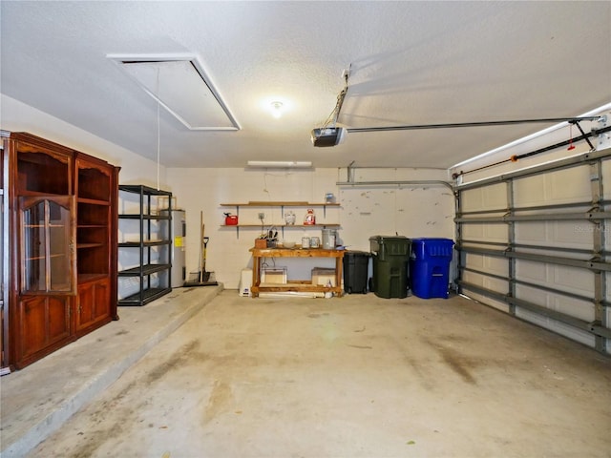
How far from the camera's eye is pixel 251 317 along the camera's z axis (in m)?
3.71

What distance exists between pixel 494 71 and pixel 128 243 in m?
4.89

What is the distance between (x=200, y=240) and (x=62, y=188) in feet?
9.26

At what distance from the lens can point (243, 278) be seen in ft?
15.9

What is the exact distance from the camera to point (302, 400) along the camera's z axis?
1952 mm

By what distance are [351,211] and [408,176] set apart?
4.72 feet

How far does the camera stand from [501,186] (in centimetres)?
406

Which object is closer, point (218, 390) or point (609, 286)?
point (218, 390)

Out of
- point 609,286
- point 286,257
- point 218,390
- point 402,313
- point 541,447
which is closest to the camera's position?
point 541,447

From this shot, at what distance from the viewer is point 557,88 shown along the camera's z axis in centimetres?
224

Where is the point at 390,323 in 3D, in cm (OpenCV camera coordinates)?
(120, 133, 347)

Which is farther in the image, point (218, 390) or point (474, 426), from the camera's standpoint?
point (218, 390)

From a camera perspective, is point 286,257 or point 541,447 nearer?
point 541,447

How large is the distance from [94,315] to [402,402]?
3.40m

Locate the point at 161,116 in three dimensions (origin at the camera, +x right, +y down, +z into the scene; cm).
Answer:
(-166, -130, 286)

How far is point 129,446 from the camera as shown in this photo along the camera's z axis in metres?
1.55

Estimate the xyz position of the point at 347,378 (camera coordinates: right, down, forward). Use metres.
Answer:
(0.38, 1.35, 2.24)

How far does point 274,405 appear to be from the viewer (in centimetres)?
190

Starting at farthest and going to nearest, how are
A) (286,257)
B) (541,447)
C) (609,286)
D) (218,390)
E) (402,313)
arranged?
(286,257) → (402,313) → (609,286) → (218,390) → (541,447)

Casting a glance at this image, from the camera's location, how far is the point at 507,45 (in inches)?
68.0

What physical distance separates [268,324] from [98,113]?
3.26m

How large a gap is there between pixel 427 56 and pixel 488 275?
404 centimetres

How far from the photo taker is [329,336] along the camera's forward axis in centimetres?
308
